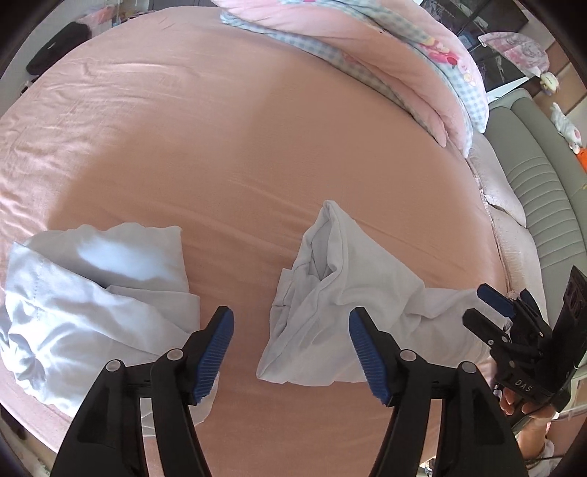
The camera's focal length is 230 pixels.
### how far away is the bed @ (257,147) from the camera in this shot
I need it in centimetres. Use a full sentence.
The estimated depth of the bed @ (257,147) from the camera is 26.2 centimetres.

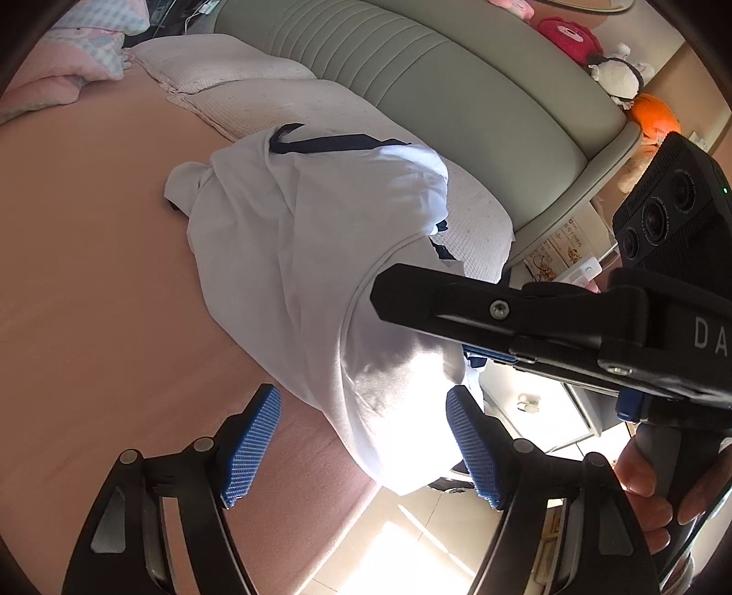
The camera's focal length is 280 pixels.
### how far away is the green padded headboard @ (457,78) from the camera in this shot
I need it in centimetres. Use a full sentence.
The estimated depth of the green padded headboard @ (457,78) from the camera is 47.2 centimetres.

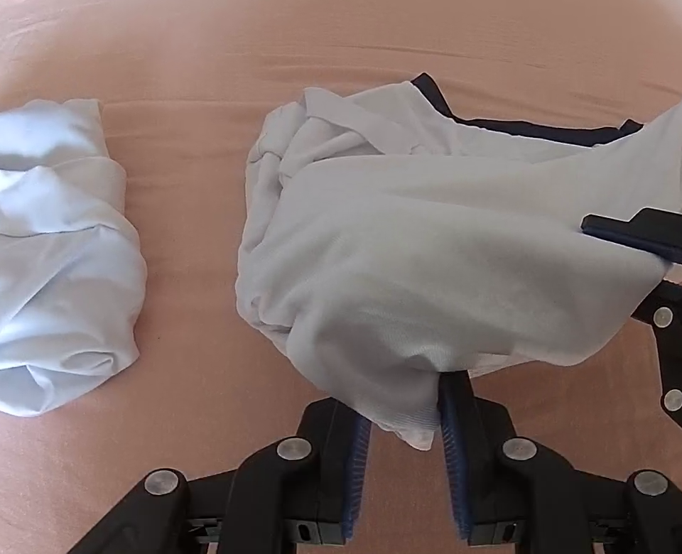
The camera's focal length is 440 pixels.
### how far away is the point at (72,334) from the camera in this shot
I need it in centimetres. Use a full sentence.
The estimated depth of the point at (72,334) from the camera is 13.8 centimetres.

